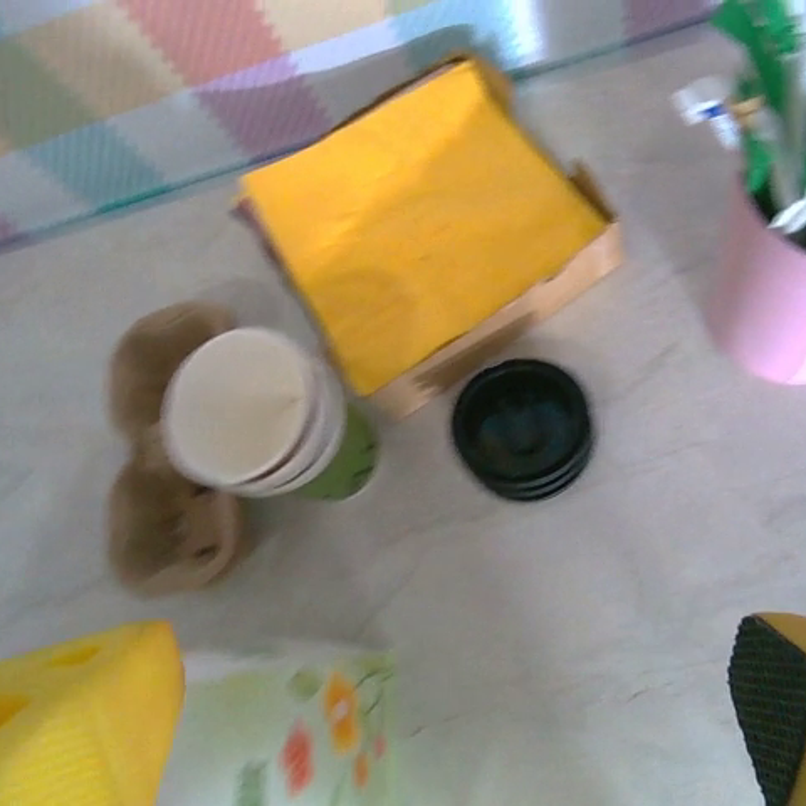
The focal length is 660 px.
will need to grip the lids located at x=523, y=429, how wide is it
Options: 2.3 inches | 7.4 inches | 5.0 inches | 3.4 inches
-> 3.4 inches
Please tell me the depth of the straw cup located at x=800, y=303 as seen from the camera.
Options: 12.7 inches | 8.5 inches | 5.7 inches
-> 12.7 inches
